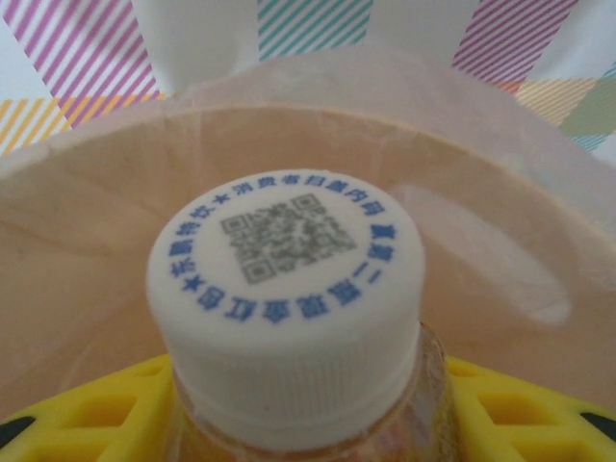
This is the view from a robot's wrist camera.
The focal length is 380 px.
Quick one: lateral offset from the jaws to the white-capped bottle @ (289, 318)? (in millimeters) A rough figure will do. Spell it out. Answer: Three millimetres to the left
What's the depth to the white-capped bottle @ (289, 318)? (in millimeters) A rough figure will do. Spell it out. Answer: Fifty-two millimetres
